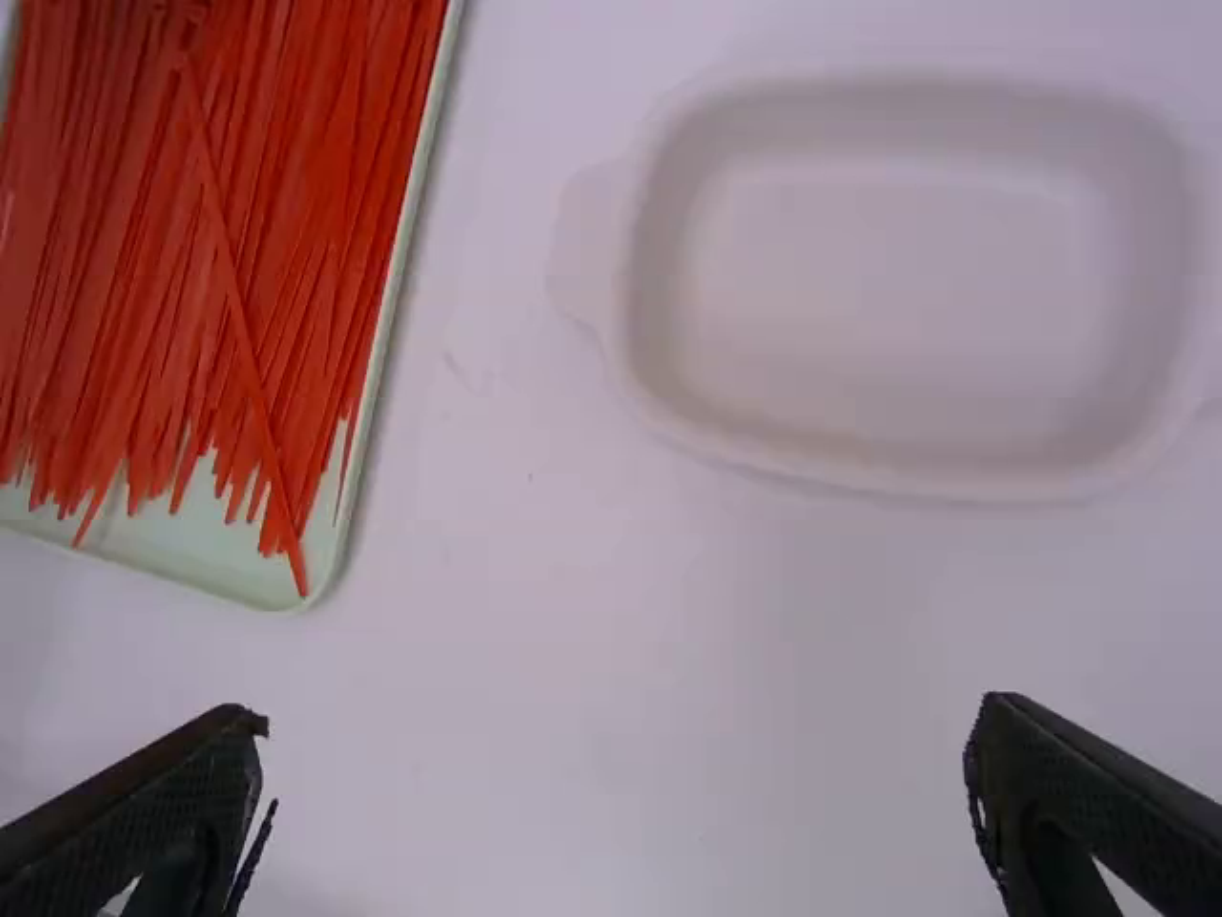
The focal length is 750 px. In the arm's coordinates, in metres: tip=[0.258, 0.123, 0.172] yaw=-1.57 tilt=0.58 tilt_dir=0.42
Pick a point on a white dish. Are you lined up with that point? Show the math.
White dish: at (902, 285)
Where the gripper would land: (757, 591)
Gap right in the image: about 0.057 m
Gap up in the image: about 0.116 m
Image right, in the arm's axes = (cos(yaw), sin(yaw)) = (cos(-1.57), sin(-1.57)) = (0.001, -1.000)
Image up, in the arm's axes = (-sin(yaw), cos(yaw)) = (1.000, 0.001)
Move = gap right * image right + gap up * image up = 0.057 * (0.001, -1.000) + 0.116 * (1.000, 0.001) = (0.116, -0.057) m
New position = tip + move = (0.258, 0.123) + (0.116, -0.057) = (0.374, 0.066) m
Distance to move = sqrt(0.116^2 + (-0.057)^2) = 0.129 m
Lined up (within 0.02 m)? 0.129 >= 0.02, so no
